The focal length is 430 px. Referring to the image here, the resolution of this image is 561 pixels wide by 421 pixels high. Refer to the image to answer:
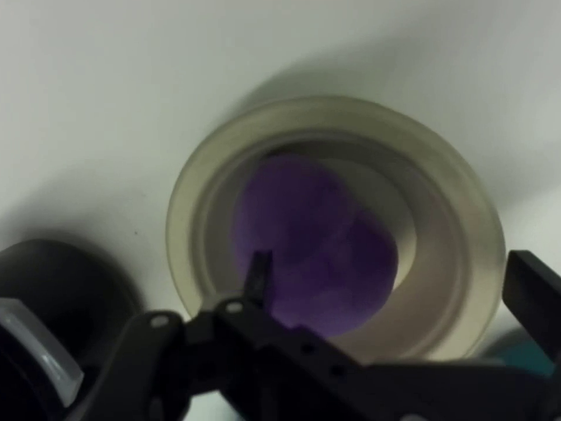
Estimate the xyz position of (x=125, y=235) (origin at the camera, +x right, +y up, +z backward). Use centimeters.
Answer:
(-9.5, -1.6, -26.9)

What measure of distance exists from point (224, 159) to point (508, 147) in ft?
0.430

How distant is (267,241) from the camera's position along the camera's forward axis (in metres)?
0.182

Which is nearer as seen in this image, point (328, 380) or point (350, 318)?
point (328, 380)

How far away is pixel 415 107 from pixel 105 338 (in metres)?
0.206

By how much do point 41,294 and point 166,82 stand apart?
0.127 metres

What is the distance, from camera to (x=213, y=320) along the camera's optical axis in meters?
0.115

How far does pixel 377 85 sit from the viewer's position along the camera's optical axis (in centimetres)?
19.8

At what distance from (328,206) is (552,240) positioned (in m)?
0.116

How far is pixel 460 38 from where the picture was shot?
7.18 inches

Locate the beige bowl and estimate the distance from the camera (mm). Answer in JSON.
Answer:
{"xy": [336, 113], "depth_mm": 180}

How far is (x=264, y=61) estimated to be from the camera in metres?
0.208

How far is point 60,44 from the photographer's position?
0.761 feet

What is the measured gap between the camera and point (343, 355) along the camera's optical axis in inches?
3.53

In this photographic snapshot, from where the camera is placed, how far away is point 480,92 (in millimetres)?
188

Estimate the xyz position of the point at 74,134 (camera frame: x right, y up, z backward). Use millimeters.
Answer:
(-117, 43, -251)

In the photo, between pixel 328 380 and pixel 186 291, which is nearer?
pixel 328 380

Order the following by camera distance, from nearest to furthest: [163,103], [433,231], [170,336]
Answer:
[170,336]
[433,231]
[163,103]
